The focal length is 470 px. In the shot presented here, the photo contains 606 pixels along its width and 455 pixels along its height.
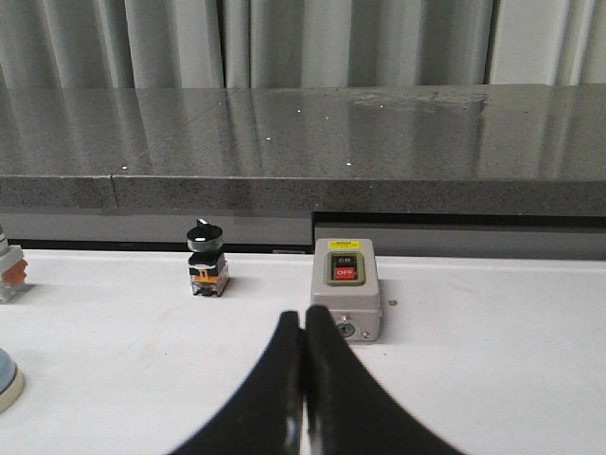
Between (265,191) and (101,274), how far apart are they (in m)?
0.20

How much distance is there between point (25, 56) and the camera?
3.739 ft

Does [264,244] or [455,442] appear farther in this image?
[264,244]

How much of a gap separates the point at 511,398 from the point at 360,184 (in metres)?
0.24

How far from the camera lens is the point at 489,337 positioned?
400mm

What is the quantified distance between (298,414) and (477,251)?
0.50m

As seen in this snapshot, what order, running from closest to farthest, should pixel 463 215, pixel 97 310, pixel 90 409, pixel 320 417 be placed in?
1. pixel 320 417
2. pixel 90 409
3. pixel 97 310
4. pixel 463 215

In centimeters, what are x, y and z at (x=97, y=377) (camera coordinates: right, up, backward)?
(-16.0, -12.7, -37.1)

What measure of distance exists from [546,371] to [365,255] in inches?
6.62

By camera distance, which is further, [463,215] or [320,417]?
[463,215]

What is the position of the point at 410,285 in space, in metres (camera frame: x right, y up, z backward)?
(0.113, -0.071, -0.476)

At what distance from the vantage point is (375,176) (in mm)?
495

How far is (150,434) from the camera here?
321mm

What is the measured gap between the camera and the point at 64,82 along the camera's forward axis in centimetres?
113.3

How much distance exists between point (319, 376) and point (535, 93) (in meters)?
1.00

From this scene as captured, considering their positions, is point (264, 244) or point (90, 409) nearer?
point (90, 409)

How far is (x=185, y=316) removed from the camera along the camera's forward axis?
0.44 meters

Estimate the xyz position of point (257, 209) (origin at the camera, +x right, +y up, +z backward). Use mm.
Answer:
(-48, 7, -516)

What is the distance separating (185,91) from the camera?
1.05 meters

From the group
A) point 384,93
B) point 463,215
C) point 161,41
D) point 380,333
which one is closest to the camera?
point 380,333

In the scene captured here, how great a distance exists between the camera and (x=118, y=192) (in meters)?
0.52

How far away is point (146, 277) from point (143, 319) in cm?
7.8

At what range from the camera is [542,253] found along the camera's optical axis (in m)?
0.52
